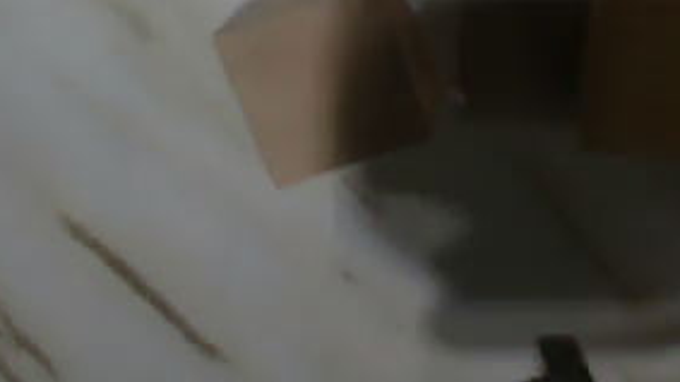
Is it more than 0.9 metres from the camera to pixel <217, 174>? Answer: No
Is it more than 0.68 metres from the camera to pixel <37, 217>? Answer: No
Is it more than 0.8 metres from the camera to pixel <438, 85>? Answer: No
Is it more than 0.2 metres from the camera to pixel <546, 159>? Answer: Yes
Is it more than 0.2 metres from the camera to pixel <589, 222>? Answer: Yes
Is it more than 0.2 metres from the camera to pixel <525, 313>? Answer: Yes
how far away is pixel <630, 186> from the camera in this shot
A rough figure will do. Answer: 0.42 metres
